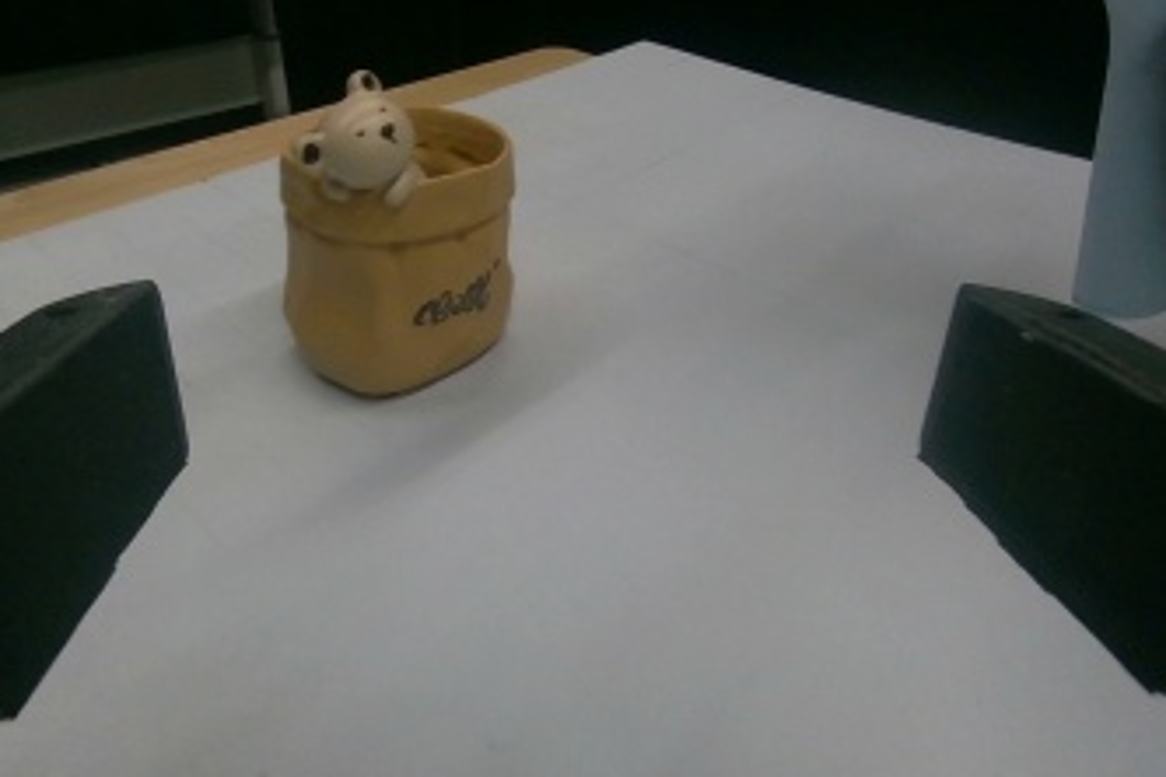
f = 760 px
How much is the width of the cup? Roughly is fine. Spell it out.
three inches
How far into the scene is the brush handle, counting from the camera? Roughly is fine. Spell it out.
nine inches
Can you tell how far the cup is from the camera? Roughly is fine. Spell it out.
nine inches
